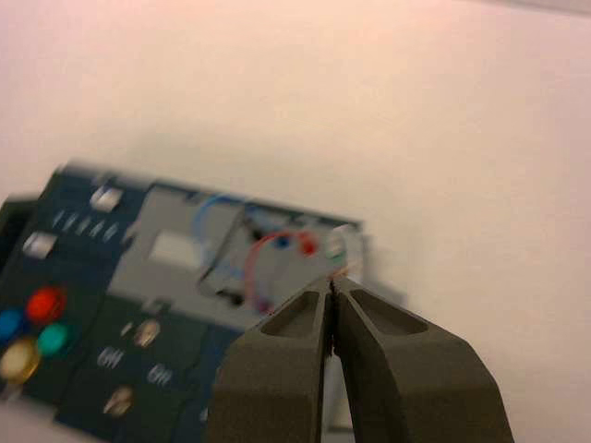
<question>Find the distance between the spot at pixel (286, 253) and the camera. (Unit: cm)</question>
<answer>32.8 cm</answer>
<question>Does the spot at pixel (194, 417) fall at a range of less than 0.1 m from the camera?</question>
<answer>Nope</answer>
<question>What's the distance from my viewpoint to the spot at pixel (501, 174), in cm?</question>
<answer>41.4 cm</answer>
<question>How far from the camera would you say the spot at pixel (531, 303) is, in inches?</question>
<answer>14.4 in</answer>
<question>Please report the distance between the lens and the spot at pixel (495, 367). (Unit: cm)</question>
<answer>35.0 cm</answer>
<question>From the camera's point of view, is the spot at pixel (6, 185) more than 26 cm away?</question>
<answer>Yep</answer>
